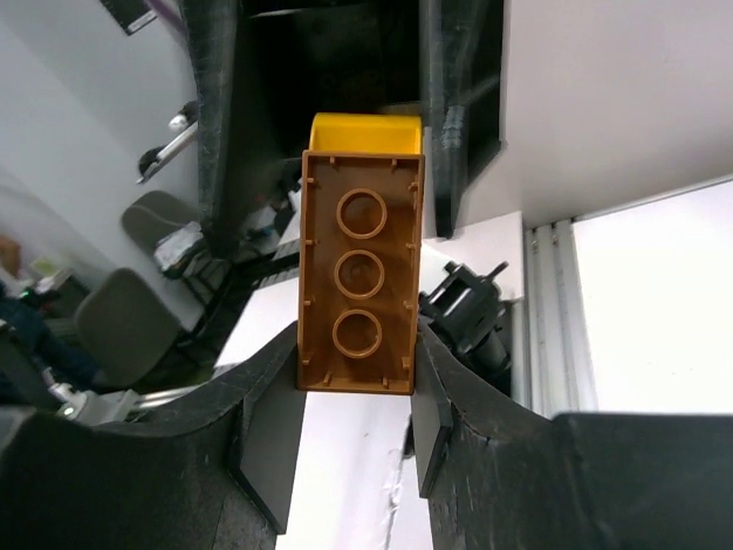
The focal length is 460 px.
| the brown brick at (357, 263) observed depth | 12.3 centimetres |
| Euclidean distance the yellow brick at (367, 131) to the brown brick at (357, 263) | 3.7 centimetres |
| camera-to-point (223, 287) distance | 287.9 centimetres |
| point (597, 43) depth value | 55.8 centimetres |
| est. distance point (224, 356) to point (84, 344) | 111.0 centimetres |
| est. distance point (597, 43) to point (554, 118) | 10.4 centimetres |
